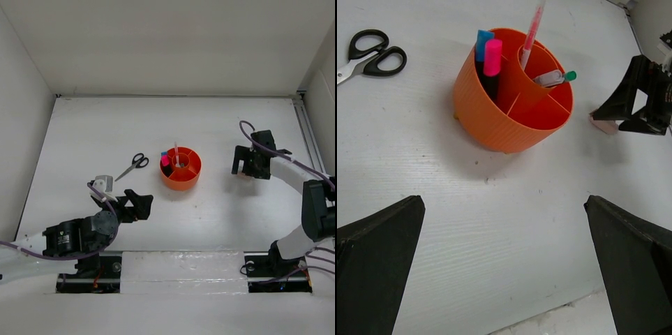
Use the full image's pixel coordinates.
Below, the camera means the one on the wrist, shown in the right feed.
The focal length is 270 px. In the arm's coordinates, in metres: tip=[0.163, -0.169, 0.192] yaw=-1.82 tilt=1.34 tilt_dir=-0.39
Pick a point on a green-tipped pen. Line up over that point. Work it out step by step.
Green-tipped pen: pixel (559, 77)
Spot straight below the gripper: (422, 246)
Gap right in the picture ≈ 0.085 m
Gap up in the picture ≈ 0.160 m
Picture right, in the arm's axes = (cos(yaw), sin(yaw)) = (cos(-1.82), sin(-1.82)) = (-0.247, -0.969)
Picture up, in the arm's axes = (-sin(yaw), cos(yaw)) = (0.969, -0.247)
Move = gap right * picture right + gap up * picture up = 0.085 * (-0.247, -0.969) + 0.160 * (0.969, -0.247) = (0.134, -0.122) m
Goal = tip + move = (0.163, -0.169) + (0.134, -0.122) = (0.297, -0.291) m
Distance to move = sqrt(0.134^2 + (-0.122)^2) = 0.181 m
Lined up before moving (within 0.02 m)? 0.181 >= 0.02, so no
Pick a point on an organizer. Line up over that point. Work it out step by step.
Organizer: pixel (513, 91)
Spot straight below the gripper: (422, 246)
Gap right in the picture ≈ 0.063 m
Gap up in the picture ≈ 0.172 m
Picture right, in the arm's axes = (cos(yaw), sin(yaw)) = (cos(-1.82), sin(-1.82)) = (-0.247, -0.969)
Picture up, in the arm's axes = (-sin(yaw), cos(yaw)) = (0.969, -0.247)
Move = gap right * picture right + gap up * picture up = 0.063 * (-0.247, -0.969) + 0.172 * (0.969, -0.247) = (0.151, -0.104) m
Goal = tip + move = (0.163, -0.169) + (0.151, -0.104) = (0.314, -0.273) m
Distance to move = sqrt(0.151^2 + (-0.104)^2) = 0.183 m
Lined up before moving (within 0.02 m)? 0.183 >= 0.02, so no
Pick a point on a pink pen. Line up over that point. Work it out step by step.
Pink pen: pixel (534, 28)
Spot straight below the gripper: (422, 246)
Gap right in the picture ≈ 0.056 m
Gap up in the picture ≈ 0.217 m
Picture right, in the arm's axes = (cos(yaw), sin(yaw)) = (cos(-1.82), sin(-1.82)) = (-0.247, -0.969)
Picture up, in the arm's axes = (-sin(yaw), cos(yaw)) = (0.969, -0.247)
Move = gap right * picture right + gap up * picture up = 0.056 * (-0.247, -0.969) + 0.217 * (0.969, -0.247) = (0.196, -0.108) m
Goal = tip + move = (0.163, -0.169) + (0.196, -0.108) = (0.359, -0.277) m
Distance to move = sqrt(0.196^2 + (-0.108)^2) = 0.224 m
Lined up before moving (within 0.02 m)? 0.224 >= 0.02, so no
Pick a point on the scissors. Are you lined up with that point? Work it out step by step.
Scissors: pixel (342, 72)
Spot straight below the gripper: (422, 246)
Gap right in the picture ≈ -0.118 m
Gap up in the picture ≈ 0.185 m
Picture right, in the arm's axes = (cos(yaw), sin(yaw)) = (cos(-1.82), sin(-1.82)) = (-0.247, -0.969)
Picture up, in the arm's axes = (-sin(yaw), cos(yaw)) = (0.969, -0.247)
Move = gap right * picture right + gap up * picture up = -0.118 * (-0.247, -0.969) + 0.185 * (0.969, -0.247) = (0.208, 0.069) m
Goal = tip + move = (0.163, -0.169) + (0.208, 0.069) = (0.371, -0.100) m
Distance to move = sqrt(0.208^2 + 0.069^2) = 0.219 m
Lined up (within 0.02 m)? 0.219 >= 0.02, so no
